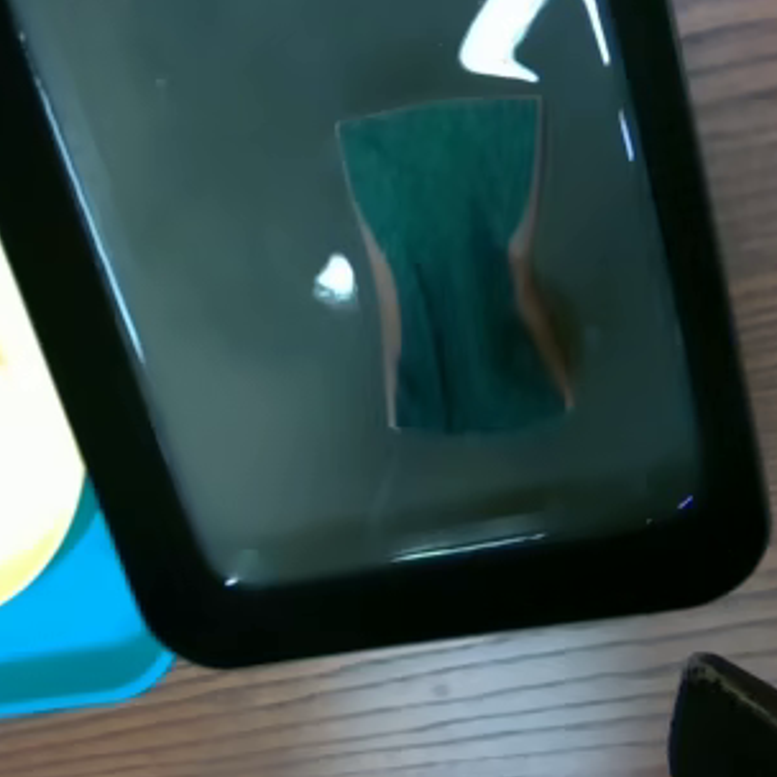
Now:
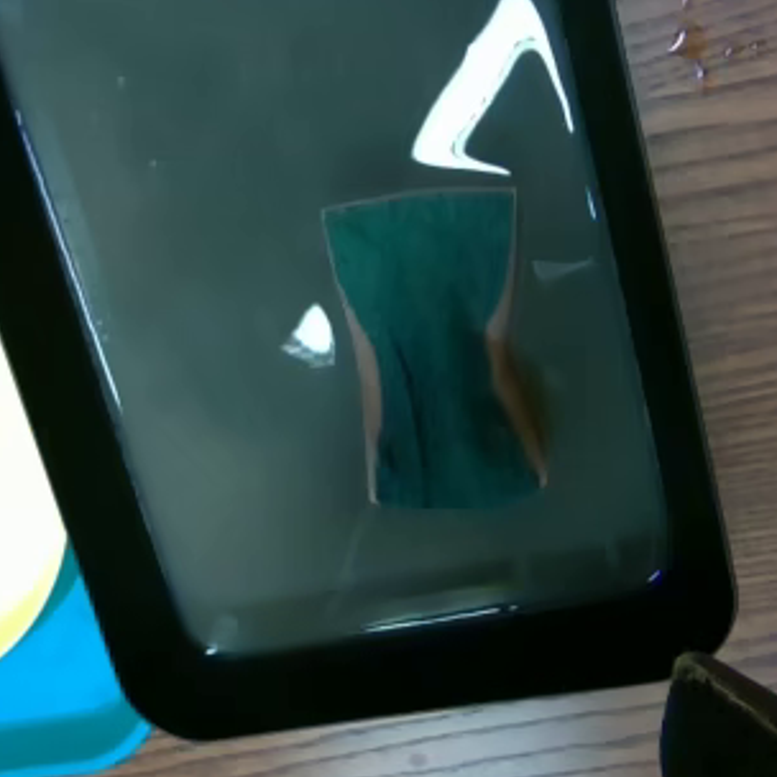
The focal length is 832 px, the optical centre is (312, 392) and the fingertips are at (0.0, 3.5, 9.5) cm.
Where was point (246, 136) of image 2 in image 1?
[258, 49]
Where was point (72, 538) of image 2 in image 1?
[90, 471]
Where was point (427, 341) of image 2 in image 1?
[447, 260]
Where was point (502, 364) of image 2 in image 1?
[526, 282]
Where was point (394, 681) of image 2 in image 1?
[419, 609]
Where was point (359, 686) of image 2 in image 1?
[382, 614]
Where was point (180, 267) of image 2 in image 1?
[192, 189]
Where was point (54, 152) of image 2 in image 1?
[60, 72]
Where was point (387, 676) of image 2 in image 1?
[411, 604]
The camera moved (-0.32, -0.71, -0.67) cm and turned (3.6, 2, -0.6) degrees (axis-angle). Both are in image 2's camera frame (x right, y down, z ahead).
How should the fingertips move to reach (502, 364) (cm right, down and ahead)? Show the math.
Same point in image 1: (526, 282)
Lens distortion: small
Without the rotation = (526, 282) rotated by (-3.6, -2, 0.6) degrees = (495, 338)
Disparity in y = 338 - 364 = -26 px
Pixels from centre = 338 - 392 = -54 px
Depth = (focal length * move down - pixels from centre * move ahead) / disparity = (832 * (-0.71) - (-54) * (-0.67)) / (-26) = (-590.72 - 36.18) / (-26) = -626.9 / (-26) = 24.1 cm
Right of the camera = (x - centre x) * depth / focal length = (502 - 312) * 24.1 / 832 = 5.5 cm
Down from the camera = (y - centre y) * depth / focal length = (364 - 392) * 24.1 / 832 = -0.8 cm
From the fingertips = (right, down, depth) - fingertips = (5.5, -0.8, 24.1) - (0.0, 3.5, 9.5) = (5.5, -4.3, 14.6) cm
Between the fingers? no
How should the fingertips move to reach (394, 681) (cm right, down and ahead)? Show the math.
Same point in image 1: (419, 609)
Lens distortion: small, but there's too little parallax to triangulate reliably
Estimated depth: about 26.8 cm
Right of the camera = (x - centre x) * depth / focal length = (394 - 312) * 26.8 / 832 = 2.6 cm
Down from the camera = (y - centre y) * depth / focal length = (681 - 392) * 26.8 / 832 = 9.3 cm
From the fingertips = (right, down, depth) - fingertips = (2.6, 9.3, 26.8) - (0.0, 3.5, 9.5) = (2.6, 5.8, 17.3) cm
Between the fingers? no
